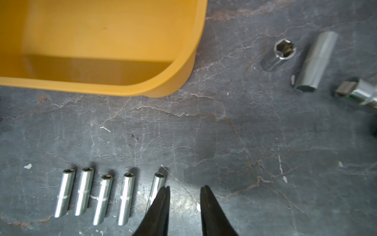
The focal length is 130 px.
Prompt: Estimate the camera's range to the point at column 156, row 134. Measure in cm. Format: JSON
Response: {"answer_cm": 14.6}

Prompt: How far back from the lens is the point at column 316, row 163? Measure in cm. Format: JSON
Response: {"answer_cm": 12.2}

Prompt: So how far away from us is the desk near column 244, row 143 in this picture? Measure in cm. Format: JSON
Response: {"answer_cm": 13.2}

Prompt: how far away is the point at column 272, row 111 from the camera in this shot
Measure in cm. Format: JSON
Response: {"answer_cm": 13.0}

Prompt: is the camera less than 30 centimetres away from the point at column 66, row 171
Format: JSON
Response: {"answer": true}

